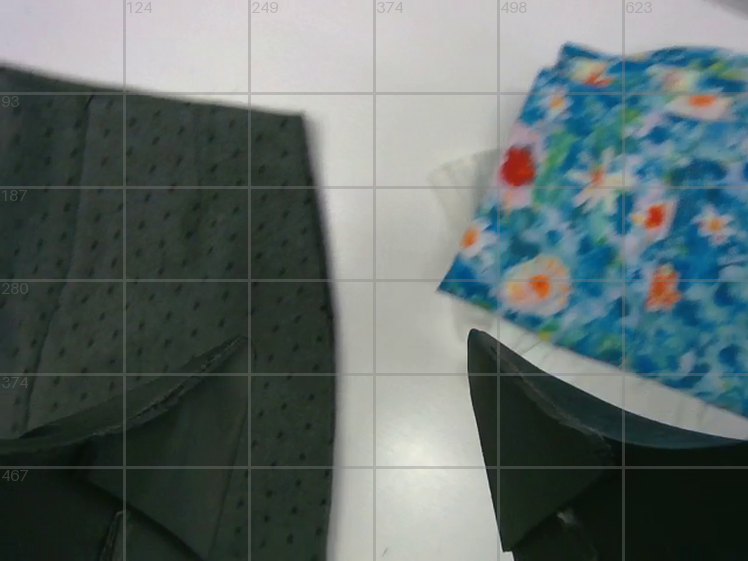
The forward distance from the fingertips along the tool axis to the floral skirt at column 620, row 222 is 5 inches.
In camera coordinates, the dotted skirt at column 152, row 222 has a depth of 14 inches.
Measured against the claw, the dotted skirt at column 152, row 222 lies left.
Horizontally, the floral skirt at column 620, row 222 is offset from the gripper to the right.
